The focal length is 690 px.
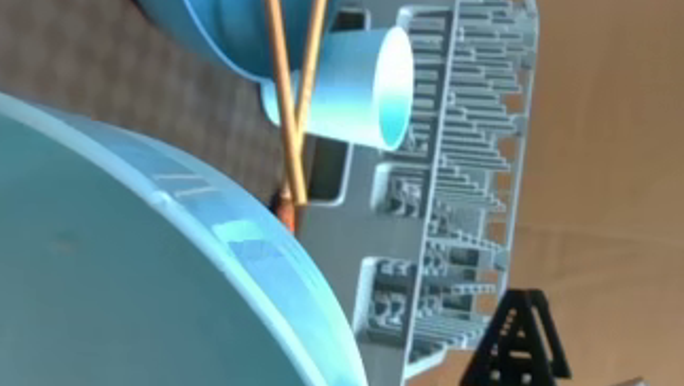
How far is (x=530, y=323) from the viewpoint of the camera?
1.543 ft

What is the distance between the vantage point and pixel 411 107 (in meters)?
0.511

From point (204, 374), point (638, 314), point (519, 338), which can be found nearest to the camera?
point (204, 374)

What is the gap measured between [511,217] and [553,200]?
0.507 ft

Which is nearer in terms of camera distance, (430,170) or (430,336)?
(430,170)

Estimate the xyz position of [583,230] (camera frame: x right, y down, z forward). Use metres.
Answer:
(0.378, 0.059, 1.060)

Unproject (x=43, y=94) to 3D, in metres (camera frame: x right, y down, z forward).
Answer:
(-0.120, -0.039, 0.284)

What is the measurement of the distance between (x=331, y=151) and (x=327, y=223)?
0.180ft

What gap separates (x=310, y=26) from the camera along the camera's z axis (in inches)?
15.17

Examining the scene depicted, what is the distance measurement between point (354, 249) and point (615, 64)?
2.434 feet

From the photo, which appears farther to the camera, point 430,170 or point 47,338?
point 430,170

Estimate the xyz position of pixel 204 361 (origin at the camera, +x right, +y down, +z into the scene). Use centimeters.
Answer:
(-2.5, 3.1, 12.7)

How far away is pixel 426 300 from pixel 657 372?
42.0 centimetres

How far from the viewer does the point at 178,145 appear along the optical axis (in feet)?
1.226

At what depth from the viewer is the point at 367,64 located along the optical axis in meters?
0.406

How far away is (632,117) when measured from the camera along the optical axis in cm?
105.3

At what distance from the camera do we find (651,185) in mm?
1032

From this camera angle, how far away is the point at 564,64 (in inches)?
43.37

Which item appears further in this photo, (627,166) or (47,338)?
(627,166)

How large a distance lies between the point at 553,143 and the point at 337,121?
750 mm

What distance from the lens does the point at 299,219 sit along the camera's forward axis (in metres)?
0.517

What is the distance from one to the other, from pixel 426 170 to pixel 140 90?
9.10 inches

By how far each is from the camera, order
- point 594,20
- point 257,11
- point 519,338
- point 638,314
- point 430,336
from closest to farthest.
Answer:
point 257,11
point 519,338
point 430,336
point 638,314
point 594,20
